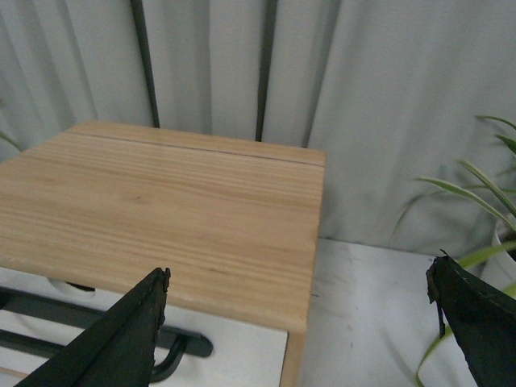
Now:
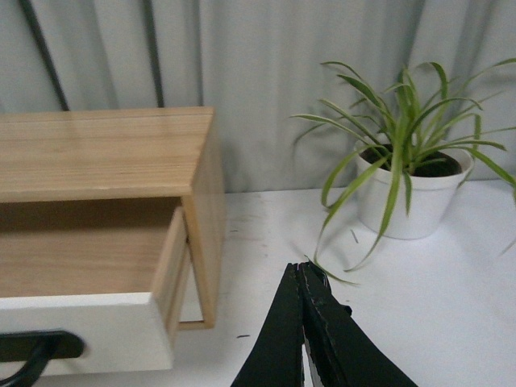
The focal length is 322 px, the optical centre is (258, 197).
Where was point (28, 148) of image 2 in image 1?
[108, 188]
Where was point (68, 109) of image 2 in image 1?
[158, 123]
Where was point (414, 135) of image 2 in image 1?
out of view
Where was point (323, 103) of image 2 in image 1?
[462, 165]
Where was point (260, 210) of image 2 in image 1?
[348, 270]
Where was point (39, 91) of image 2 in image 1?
[132, 100]
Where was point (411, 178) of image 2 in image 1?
out of view
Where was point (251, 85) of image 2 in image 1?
[375, 130]
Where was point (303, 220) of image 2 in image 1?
[400, 299]
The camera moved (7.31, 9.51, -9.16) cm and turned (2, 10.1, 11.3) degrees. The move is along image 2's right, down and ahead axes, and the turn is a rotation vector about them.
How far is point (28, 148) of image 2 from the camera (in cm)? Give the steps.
Same point in image 1: (108, 188)
Lens distortion: small
Corrected for the turn = (108, 188) rotated by (-2, -10.1, -11.3) degrees = (34, 238)
Disparity in y = 238 − 148 = 90 px
Pixels from centre = 238 − 197 = 41 px
Depth = (focal length × move down − pixels from centre × move ahead) ÷ disparity = (322 × 9.51 − 41 × (-9.16)) ÷ 90 = (3062.22 − (-375.56)) ÷ 90 = 3437.78 ÷ 90 = 38.2 cm
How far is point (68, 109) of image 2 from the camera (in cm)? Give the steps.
Same point in image 1: (158, 123)
Lens distortion: small
Corrected for the turn = (158, 123) rotated by (-2, -10.1, -11.3) degrees = (80, 158)
Disparity in y = 158 − 109 = 49 px
Pixels from centre = 158 − 197 = -39 px
Depth = (focal length × move down − pixels from centre × move ahead) ÷ disparity = (322 × 9.51 − (-39) × (-9.16)) ÷ 49 = (3062.22 − 357.24) ÷ 49 = 2704.98 ÷ 49 = 55.2 cm
